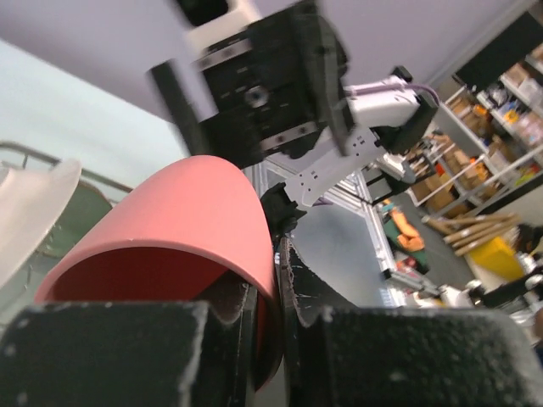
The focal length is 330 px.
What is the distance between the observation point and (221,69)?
26.4 cm

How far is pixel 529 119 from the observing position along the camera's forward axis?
3.96 metres

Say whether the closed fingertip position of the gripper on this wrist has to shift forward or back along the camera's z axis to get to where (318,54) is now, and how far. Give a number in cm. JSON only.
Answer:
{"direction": "forward", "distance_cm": 7.8}

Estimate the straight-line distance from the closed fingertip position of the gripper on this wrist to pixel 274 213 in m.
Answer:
0.50

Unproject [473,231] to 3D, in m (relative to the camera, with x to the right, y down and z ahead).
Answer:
(2.446, 0.316, 4.034)

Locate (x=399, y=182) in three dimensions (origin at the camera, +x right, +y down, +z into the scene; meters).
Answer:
(0.707, -0.133, 1.875)

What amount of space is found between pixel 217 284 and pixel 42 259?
48.1cm

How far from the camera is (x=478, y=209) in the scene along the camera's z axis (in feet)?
13.89

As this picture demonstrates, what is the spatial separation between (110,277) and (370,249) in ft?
3.25

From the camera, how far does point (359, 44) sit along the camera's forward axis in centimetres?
78.5

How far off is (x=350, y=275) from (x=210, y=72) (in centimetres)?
73.7

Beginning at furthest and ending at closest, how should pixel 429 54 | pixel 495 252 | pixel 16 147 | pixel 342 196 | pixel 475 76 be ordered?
pixel 495 252 > pixel 342 196 > pixel 475 76 > pixel 429 54 > pixel 16 147

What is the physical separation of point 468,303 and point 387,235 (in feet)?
6.57

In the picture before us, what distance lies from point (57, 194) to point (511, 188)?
4840 mm

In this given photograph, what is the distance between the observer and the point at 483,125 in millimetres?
4321

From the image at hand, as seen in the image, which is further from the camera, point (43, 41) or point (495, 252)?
point (495, 252)

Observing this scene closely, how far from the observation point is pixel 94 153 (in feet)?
2.04

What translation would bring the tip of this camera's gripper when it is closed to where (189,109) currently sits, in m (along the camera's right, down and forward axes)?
(-0.062, -0.090, 0.098)

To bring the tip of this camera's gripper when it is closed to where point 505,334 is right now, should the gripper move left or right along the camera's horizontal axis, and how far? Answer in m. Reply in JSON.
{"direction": "right", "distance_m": 0.025}

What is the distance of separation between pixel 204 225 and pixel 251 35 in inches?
7.72

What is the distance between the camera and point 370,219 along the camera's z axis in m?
1.18

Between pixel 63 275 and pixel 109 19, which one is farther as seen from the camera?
pixel 109 19

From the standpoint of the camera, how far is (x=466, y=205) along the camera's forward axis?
4285 millimetres

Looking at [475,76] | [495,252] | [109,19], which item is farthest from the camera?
[495,252]

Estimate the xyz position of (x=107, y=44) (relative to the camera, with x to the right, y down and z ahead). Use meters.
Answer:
(-0.364, -0.352, 0.714)

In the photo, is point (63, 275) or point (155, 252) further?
point (155, 252)

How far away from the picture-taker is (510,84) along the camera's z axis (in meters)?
4.11
